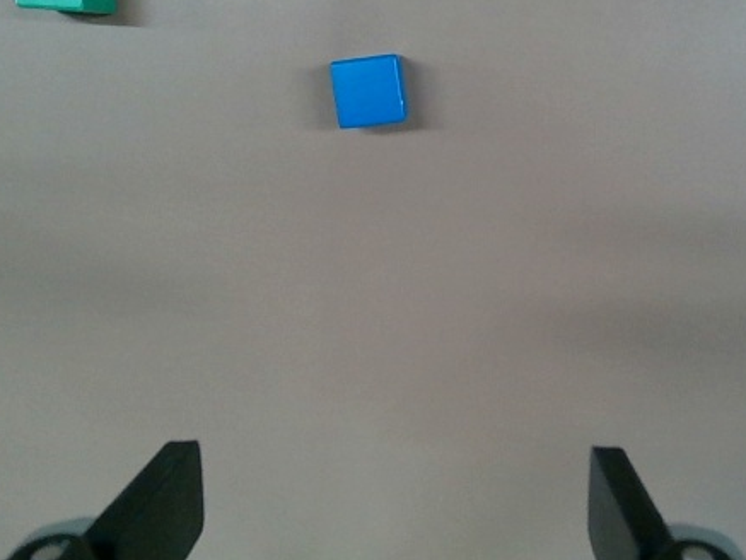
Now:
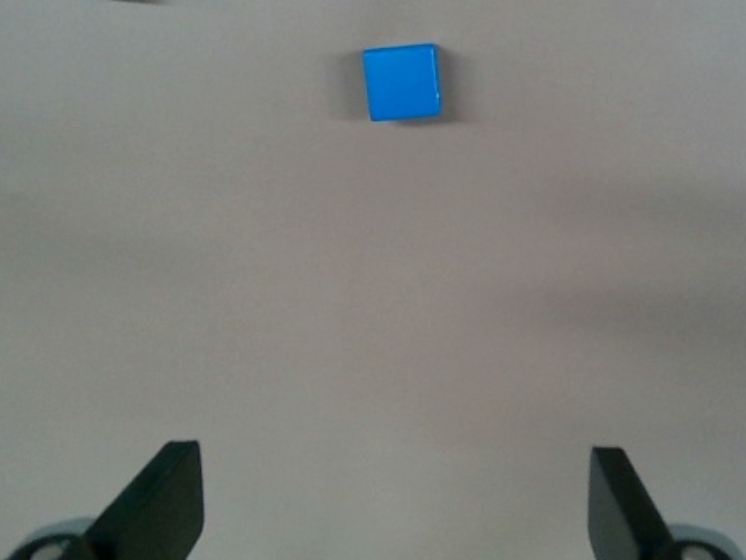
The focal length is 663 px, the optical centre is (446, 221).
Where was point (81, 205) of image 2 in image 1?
[68, 220]
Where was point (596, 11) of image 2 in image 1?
[551, 18]
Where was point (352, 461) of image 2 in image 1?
[337, 464]
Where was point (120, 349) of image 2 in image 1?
[108, 359]
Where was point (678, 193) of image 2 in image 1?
[639, 190]
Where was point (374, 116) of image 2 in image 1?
[343, 125]
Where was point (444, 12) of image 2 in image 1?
[408, 25]
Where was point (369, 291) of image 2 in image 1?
[347, 294]
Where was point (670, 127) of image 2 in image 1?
[627, 126]
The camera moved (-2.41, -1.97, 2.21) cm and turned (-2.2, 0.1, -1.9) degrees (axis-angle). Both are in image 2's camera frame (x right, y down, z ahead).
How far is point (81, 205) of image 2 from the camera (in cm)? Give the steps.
Same point in image 1: (68, 220)
Lens distortion: small
With the camera's turn undone = (68, 220) rotated by (2.2, -0.1, 1.9) degrees = (67, 182)
Parallax in y = 182 - 205 = -23 px
Pixels from centre = 182 - 221 = -39 px
Depth = (focal length * move down - pixels from centre * move ahead) / parallax = (663 * (-1.97) - (-39) * 2.21) / (-23) = (-1306.11 - (-86.19)) / (-23) = -1219.92 / (-23) = 53.0 cm
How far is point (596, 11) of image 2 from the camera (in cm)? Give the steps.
Same point in image 1: (551, 18)
Lens distortion: small
With the camera's turn undone = (551, 18) rotated by (2.2, -0.1, 1.9) degrees = (558, -6)
Parallax in x = 558 - 596 = -38 px
Pixels from centre = 558 - 446 = 112 px
Depth = (focal length * move right - pixels from centre * move ahead) / parallax = (663 * (-2.41) - 112 * 2.21) / (-38) = (-1597.83 - 247.52) / (-38) = -1845.35 / (-38) = 48.6 cm
